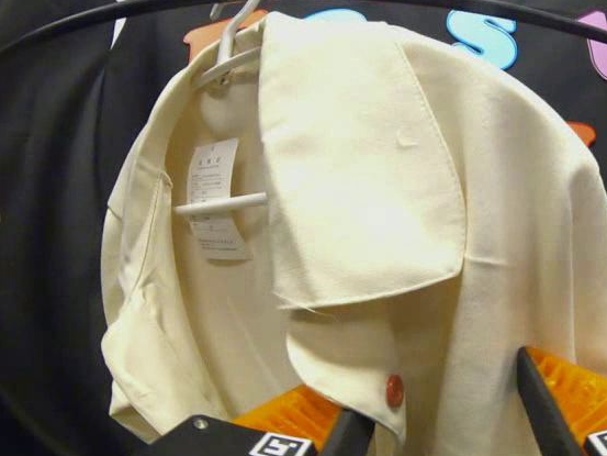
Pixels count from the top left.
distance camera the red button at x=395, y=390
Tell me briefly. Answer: 4.6 in from the camera.
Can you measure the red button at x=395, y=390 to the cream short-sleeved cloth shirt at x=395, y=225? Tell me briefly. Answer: Somewhere around 2.8 in.
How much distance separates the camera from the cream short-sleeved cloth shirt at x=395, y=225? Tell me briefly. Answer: About 4.2 in from the camera.
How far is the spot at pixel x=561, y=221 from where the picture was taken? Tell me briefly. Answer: Approximately 3.5 in.
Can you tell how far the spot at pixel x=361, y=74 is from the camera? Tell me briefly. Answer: Close to 4.8 in.
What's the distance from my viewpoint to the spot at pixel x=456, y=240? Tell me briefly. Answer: 4.1 in from the camera.
